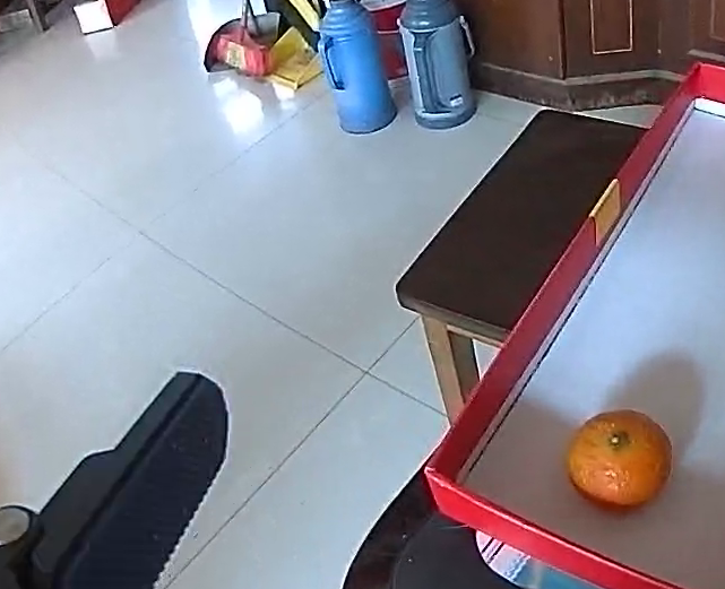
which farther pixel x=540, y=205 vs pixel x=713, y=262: pixel x=540, y=205
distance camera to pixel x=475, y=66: 5.7 feet
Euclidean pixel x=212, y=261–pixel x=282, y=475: 1.9 feet
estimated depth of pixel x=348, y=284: 4.6 feet
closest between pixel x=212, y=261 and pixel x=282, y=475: pixel x=282, y=475
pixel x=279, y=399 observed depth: 4.1 feet
